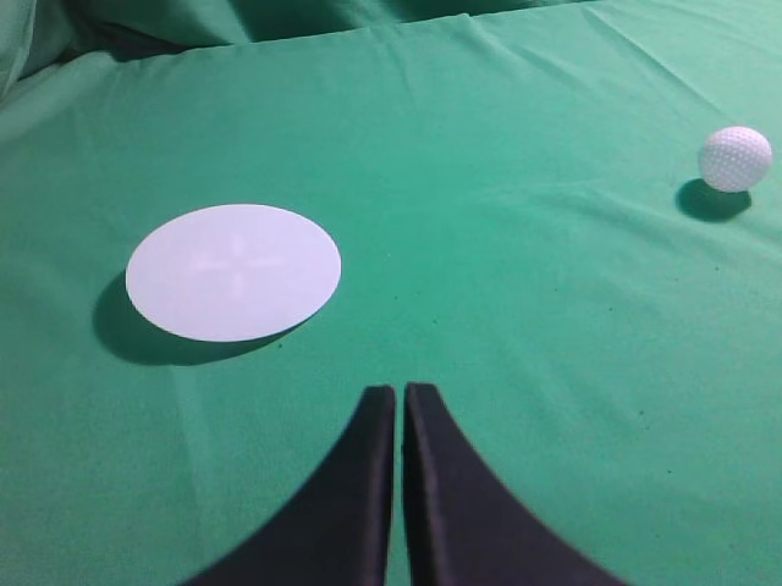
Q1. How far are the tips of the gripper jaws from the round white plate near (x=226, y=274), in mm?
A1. 243 millimetres.

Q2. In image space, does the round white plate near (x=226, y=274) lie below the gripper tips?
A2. No.

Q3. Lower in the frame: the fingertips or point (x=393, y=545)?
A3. Point (x=393, y=545).

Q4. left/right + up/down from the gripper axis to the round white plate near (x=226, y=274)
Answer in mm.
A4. Left 97 millimetres, then down 51 millimetres.

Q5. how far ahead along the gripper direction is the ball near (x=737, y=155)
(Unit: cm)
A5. 25.8 centimetres.

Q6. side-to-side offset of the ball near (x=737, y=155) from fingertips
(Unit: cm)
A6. Right 20.0 centimetres.

